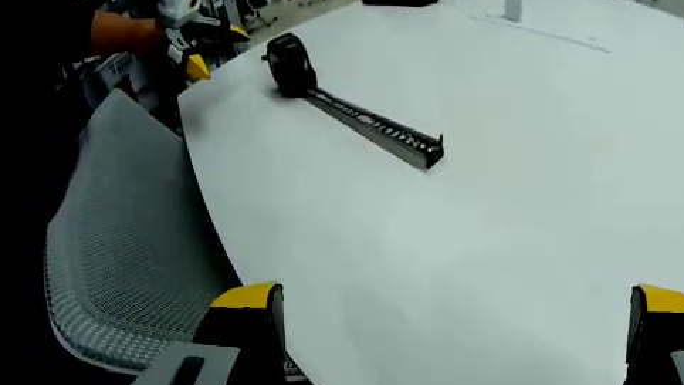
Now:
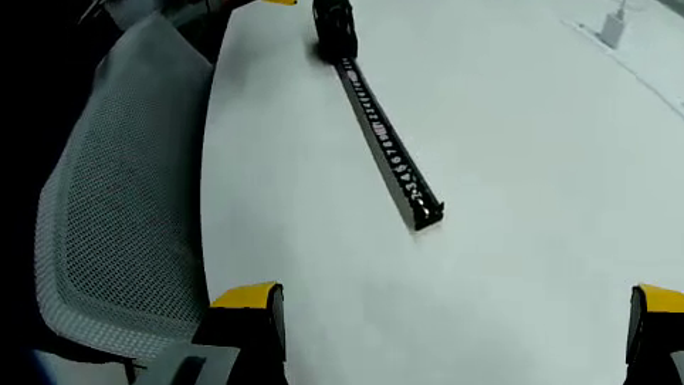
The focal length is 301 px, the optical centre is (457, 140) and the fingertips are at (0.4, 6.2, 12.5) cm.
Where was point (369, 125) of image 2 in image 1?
[354, 120]
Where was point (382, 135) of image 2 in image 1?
[369, 121]
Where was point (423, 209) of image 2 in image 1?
[426, 149]
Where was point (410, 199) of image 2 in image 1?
[414, 147]
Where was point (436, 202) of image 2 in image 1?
[434, 140]
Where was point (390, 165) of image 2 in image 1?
[386, 136]
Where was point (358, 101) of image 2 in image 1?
[335, 110]
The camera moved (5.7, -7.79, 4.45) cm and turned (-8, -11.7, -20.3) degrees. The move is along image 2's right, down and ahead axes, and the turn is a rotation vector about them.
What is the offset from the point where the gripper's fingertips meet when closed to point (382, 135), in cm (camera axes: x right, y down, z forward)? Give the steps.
Same point in image 1: (369, 121)
Lens distortion: small
With the camera's turn undone = (369, 121) rotated by (8, 11.7, 20.3) degrees = (449, 62)
Disparity in y = 62 - 135 = -73 px
Pixels from centre = 62 - 140 = -78 px
Depth = (focal length × move down - pixels from centre × move ahead) / disparity = (301 × (-7.79) - (-78) × 4.45) / (-73) = (-2344.79 - (-347.1)) / (-73) = -1997.69 / (-73) = 27.4 cm
Right of the camera = (x - centre x) × depth / focal length = (382 - 457) × 27.4 / 301 = -6.8 cm
Down from the camera = (y - centre y) × depth / focal length = (135 - 140) × 27.4 / 301 = -0.5 cm
From the fingertips = (right, down, depth) - fingertips = (-6.8, -0.5, 27.4) - (0.4, 6.2, 12.5) = (-7.2, -6.7, 14.9) cm
Would closing now pinch that exact spot? no
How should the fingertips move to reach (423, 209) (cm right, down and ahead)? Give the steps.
Same point in image 1: (426, 149)
Lens distortion: small
With the camera's turn undone = (426, 149) rotated by (8, 11.7, 20.3) degrees = (493, 107)
Disparity in y = 107 - 209 = -102 px
Pixels from centre = 107 - 140 = -33 px
Depth = (focal length × move down - pixels from centre × move ahead) / disparity = (301 × (-7.79) - (-33) × 4.45) / (-102) = (-2344.79 - (-146.85)) / (-102) = -2197.94 / (-102) = 21.5 cm
Right of the camera ≈ -2.5 cm
Down from the camera ≈ 5.1 cm
From the fingertips = (right, down, depth) - fingertips = (-2.5, 5.1, 21.5) - (0.4, 6.2, 12.5) = (-2.9, -1.1, 9.0) cm
Would closing now pinch that exact spot? no
